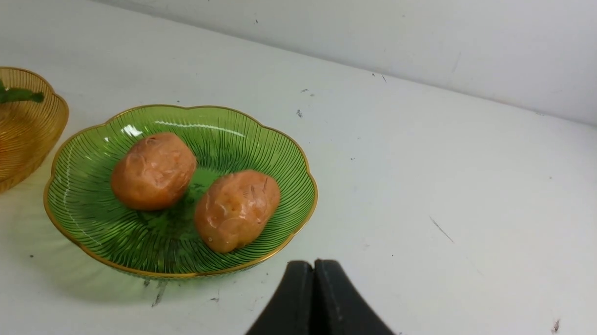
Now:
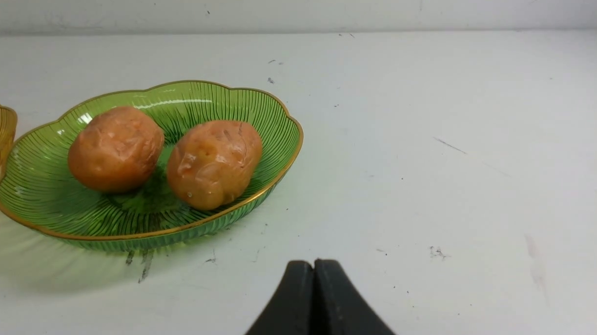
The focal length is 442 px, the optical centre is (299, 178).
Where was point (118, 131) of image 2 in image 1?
[160, 162]
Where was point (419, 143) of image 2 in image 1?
[415, 221]
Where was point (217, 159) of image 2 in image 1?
[240, 215]
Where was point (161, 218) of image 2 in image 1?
[180, 245]
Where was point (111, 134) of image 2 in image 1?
[153, 164]
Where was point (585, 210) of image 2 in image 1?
[535, 328]
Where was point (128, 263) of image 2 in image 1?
[146, 285]
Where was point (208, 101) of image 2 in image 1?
[240, 134]
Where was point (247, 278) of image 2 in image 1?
[242, 324]
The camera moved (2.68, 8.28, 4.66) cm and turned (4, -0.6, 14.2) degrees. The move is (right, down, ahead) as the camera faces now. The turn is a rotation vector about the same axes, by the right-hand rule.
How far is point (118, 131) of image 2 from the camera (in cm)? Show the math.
In image 1: (160, 162)
Lens distortion: small
Without the rotation = (160, 162) rotated by (-4, 0.6, -14.2) degrees = (169, 227)
Shift in y = 227 - 131 = 96 px
Pixels from centre = 227 - 178 = 49 px
Depth = (focal length * move down - pixels from centre * move ahead) / shift = (442 * 8.28 - 49 * 4.66) / 96 = (3659.76 - 228.34) / 96 = 3431.42 / 96 = 35.7 cm
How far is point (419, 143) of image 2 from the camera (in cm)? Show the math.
In image 1: (415, 221)
Lens distortion: small
Without the rotation = (415, 221) rotated by (-4, 0.6, -14.2) degrees = (432, 221)
Shift in y = 221 - 143 = 78 px
Pixels from centre = 221 - 178 = 43 px
Depth = (focal length * move down - pixels from centre * move ahead) / shift = (442 * 8.28 - 43 * 4.66) / 78 = (3659.76 - 200.38) / 78 = 3459.38 / 78 = 44.4 cm
